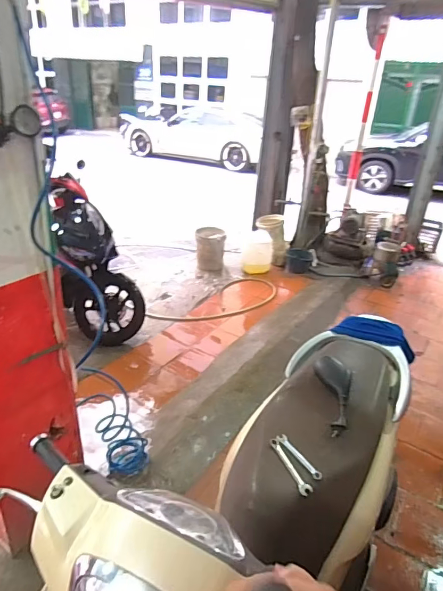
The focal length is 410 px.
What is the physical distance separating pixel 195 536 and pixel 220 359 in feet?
6.737

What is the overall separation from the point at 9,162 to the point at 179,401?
5.000ft

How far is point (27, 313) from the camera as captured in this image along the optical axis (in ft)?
4.127

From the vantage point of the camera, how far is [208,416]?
2188 millimetres

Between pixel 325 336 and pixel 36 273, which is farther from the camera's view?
pixel 325 336

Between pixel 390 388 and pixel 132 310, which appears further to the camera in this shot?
pixel 132 310

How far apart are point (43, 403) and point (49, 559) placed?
894 mm

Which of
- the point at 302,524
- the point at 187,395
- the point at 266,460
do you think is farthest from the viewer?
the point at 187,395

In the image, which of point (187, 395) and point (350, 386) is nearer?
point (350, 386)

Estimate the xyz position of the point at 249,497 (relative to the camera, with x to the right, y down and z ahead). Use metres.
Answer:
(0.068, 0.485, 0.987)

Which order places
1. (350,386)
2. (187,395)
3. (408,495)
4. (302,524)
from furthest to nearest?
(187,395) → (408,495) → (350,386) → (302,524)

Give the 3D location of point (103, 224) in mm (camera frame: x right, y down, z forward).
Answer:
(-751, -453, 2615)

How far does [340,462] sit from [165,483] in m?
1.053

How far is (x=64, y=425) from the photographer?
58.62 inches

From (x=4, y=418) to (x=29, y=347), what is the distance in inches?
9.34

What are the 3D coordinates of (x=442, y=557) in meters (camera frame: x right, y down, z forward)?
(0.873, 1.035, 1.624)

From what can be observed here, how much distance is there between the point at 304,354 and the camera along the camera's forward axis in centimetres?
141.0

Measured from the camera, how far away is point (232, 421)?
7.295 feet

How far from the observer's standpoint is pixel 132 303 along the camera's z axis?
280.3 cm

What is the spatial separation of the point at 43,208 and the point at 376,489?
120.1 centimetres

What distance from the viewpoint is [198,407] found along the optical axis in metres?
2.215

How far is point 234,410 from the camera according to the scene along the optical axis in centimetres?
228.0

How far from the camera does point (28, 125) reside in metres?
1.047
